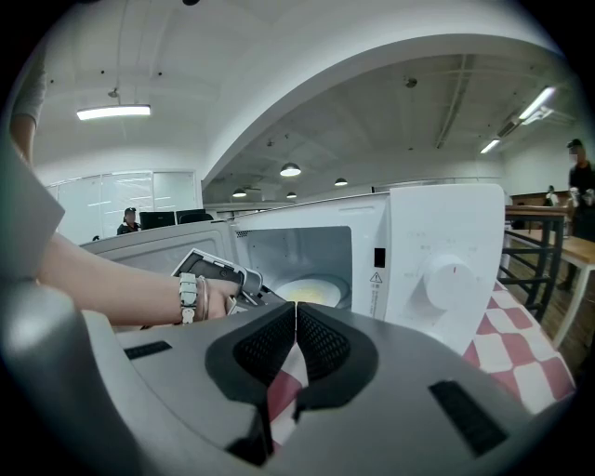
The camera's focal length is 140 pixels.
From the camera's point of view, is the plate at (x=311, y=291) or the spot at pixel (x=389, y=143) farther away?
spot at pixel (x=389, y=143)
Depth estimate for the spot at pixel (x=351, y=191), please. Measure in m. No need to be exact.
5.6
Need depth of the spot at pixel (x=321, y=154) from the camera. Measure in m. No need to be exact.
4.3
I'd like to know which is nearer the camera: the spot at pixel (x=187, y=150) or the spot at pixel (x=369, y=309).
spot at pixel (x=369, y=309)
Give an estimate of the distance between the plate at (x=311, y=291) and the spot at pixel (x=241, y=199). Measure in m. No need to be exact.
5.9
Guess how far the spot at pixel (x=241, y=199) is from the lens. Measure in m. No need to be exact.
5.5
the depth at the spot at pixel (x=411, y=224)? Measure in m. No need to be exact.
0.1
